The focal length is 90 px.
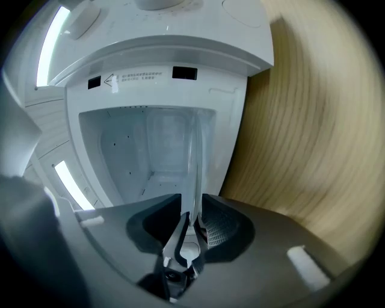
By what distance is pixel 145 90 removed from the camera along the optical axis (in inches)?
2.61

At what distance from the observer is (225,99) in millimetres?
75

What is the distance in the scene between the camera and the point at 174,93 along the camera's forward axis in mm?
70

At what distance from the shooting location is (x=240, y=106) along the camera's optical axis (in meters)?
0.078

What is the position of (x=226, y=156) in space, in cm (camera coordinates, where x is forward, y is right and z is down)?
(10.1, 3.9, 0.4)

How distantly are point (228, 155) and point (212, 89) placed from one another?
7.2cm

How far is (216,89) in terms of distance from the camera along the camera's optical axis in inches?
2.77

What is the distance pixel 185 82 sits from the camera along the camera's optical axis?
6.7cm

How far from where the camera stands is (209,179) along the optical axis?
0.372 feet

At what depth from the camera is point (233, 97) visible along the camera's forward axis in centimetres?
7.4

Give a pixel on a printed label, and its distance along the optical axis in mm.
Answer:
[135, 77], 60 mm

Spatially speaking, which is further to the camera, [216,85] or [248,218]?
[216,85]

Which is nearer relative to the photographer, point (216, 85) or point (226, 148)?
point (216, 85)

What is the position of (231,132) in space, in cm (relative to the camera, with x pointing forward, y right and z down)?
(8.9, 4.0, -2.1)

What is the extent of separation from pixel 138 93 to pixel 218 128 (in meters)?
0.083

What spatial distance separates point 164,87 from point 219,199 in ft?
0.380

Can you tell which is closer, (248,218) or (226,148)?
(248,218)

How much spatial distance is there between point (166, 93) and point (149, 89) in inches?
0.63
